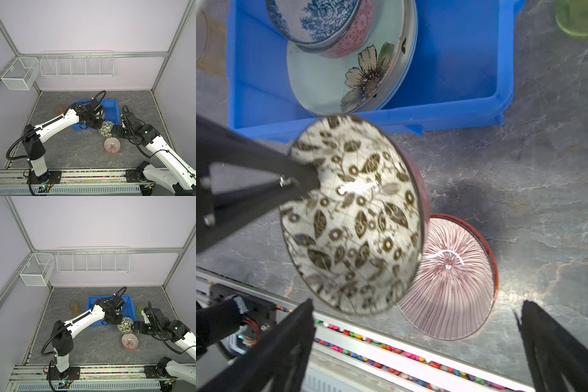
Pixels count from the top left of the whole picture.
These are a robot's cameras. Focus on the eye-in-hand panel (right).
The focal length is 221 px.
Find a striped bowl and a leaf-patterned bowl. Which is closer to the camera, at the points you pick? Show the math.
Striped bowl: pixel (450, 282), depth: about 24.4 cm
Leaf-patterned bowl: pixel (351, 221), depth: about 18.9 cm
Comparison: 18.9 < 24.4
Answer: leaf-patterned bowl
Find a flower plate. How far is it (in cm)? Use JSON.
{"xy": [324, 77], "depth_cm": 31.6}
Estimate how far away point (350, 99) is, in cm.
29.4
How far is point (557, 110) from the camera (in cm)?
24.3
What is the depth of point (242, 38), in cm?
30.9
